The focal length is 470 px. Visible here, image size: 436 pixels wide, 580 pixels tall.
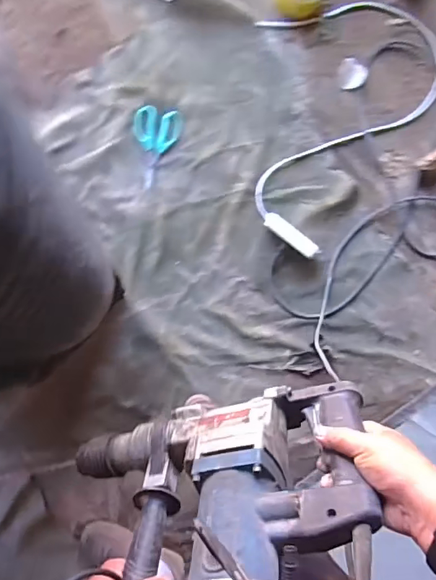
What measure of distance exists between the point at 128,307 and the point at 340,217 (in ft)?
1.79

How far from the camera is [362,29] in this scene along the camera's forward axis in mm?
1166

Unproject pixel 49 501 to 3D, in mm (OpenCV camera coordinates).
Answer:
(-393, 495, 1045)

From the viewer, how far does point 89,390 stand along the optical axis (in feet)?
3.42

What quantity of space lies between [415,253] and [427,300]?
0.395ft

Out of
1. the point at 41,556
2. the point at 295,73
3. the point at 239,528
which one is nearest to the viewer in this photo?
the point at 239,528

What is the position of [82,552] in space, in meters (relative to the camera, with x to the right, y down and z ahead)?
(-0.310, 0.598, 1.006)

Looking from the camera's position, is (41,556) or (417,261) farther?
(417,261)

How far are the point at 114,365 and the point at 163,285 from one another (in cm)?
21.7

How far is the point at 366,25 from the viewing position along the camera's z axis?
3.836ft

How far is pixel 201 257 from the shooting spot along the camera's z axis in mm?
1114

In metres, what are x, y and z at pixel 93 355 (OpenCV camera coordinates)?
(-0.283, 0.150, 1.050)

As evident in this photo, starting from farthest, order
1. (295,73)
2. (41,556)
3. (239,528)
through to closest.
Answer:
(295,73)
(41,556)
(239,528)

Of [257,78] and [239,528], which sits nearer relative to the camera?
[239,528]

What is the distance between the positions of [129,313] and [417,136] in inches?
32.36

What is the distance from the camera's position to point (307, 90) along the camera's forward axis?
1.16m

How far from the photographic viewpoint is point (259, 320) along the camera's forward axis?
1086mm

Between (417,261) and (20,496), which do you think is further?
(417,261)

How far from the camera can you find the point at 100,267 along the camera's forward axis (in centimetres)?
97.9

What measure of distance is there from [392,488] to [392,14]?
1.17m

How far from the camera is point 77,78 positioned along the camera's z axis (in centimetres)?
109.8

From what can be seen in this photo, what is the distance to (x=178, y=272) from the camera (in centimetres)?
111.0

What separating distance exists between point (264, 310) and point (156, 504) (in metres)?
0.65
